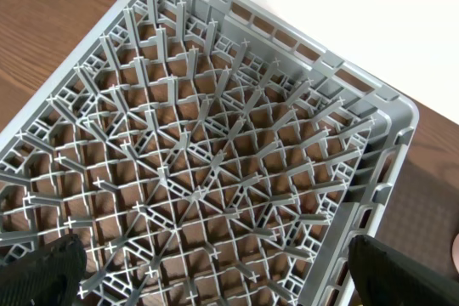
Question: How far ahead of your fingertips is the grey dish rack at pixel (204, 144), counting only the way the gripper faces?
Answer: It's 32.7 cm.

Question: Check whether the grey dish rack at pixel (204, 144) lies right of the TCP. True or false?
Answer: False

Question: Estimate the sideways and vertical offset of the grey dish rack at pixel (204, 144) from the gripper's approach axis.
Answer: It's 1.6 cm to the left and 10.8 cm down.

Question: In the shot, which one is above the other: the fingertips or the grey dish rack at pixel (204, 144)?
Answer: The grey dish rack at pixel (204, 144) appears above the fingertips in the shot.

